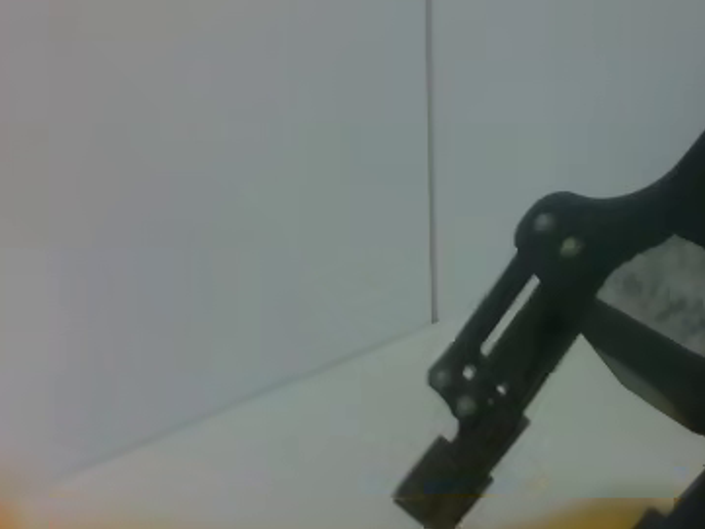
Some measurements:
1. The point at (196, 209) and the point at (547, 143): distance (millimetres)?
284 millimeters.
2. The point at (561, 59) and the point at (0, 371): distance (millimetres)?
406 millimeters.
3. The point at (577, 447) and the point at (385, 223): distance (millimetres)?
176 millimeters.
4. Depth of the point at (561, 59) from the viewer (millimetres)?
733 millimeters.
